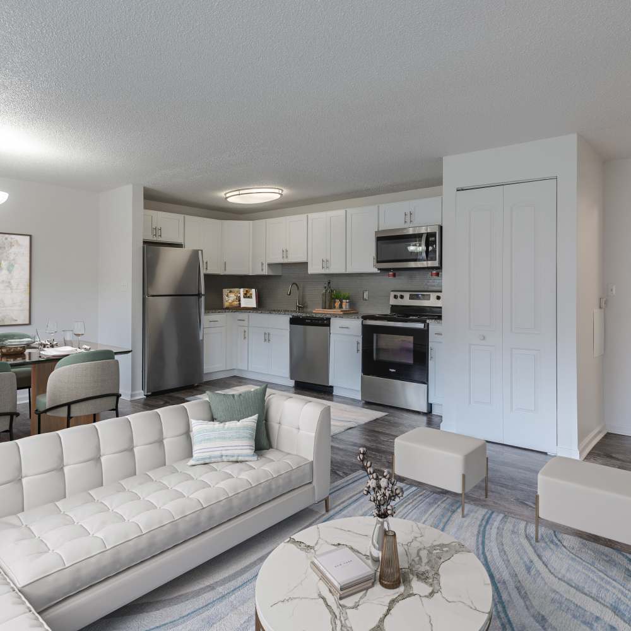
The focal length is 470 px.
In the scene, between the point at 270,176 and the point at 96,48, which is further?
the point at 270,176

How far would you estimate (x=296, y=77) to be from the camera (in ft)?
8.78

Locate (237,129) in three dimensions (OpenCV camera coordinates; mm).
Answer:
(-587, -1399, 3566)

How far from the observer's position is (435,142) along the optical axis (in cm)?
384

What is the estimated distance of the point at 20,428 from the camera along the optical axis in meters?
4.24

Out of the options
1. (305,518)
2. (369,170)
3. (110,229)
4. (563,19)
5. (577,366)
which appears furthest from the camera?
(110,229)

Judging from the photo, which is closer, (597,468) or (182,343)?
(597,468)

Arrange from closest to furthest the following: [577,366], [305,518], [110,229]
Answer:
[305,518], [577,366], [110,229]

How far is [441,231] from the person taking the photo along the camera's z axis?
4.80 meters

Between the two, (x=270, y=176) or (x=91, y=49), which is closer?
(x=91, y=49)

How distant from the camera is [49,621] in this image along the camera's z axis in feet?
5.09

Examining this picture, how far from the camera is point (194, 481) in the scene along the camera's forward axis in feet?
7.38

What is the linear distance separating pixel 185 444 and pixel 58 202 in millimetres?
4272

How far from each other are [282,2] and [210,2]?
30 centimetres

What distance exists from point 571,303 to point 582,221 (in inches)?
25.7

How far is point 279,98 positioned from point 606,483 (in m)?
2.80

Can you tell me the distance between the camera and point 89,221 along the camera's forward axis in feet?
19.2

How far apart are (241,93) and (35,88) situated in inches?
47.8

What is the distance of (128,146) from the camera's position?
3.96m

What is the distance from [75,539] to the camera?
1724 mm

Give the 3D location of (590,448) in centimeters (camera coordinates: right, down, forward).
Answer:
(225, 109, 388)

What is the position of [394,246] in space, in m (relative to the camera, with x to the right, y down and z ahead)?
(0.87, -0.76, 5.19)

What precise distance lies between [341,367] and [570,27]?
4.07 metres
